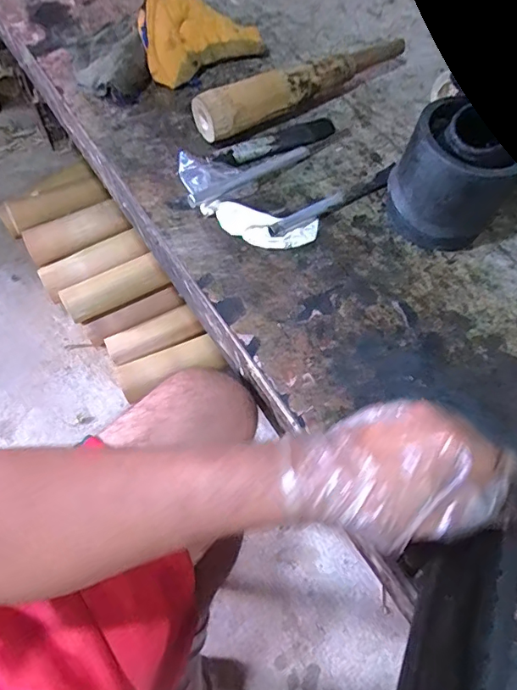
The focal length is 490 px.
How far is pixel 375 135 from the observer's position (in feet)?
1.87

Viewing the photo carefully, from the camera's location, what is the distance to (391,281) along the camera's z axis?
0.48 m

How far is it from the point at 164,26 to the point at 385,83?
0.27 meters

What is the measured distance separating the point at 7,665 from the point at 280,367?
29.4cm

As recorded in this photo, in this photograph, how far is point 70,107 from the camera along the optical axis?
57.5 centimetres

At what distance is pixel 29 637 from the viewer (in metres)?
0.35

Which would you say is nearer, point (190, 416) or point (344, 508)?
point (344, 508)

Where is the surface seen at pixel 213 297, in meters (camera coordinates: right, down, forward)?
(-0.043, -0.044, 0.463)

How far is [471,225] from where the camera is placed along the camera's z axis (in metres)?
0.47

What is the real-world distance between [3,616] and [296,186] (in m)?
0.46

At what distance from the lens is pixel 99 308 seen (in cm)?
95.3

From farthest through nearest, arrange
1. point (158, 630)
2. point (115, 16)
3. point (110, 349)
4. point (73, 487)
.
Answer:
point (110, 349) > point (115, 16) > point (158, 630) > point (73, 487)

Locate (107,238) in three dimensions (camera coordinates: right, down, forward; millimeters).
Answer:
(-309, -217, 1006)

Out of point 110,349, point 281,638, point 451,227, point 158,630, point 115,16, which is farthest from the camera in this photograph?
point 110,349

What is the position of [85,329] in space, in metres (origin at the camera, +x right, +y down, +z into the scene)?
(-0.356, -0.032, 1.011)

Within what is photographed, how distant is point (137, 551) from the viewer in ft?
0.94

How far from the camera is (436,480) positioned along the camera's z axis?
28.5 centimetres

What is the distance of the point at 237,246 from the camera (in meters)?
0.49

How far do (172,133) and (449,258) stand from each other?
1.101ft

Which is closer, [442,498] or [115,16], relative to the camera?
[442,498]

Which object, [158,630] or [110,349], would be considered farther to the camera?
[110,349]

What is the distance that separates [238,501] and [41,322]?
2.906 ft

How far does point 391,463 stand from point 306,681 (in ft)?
2.26
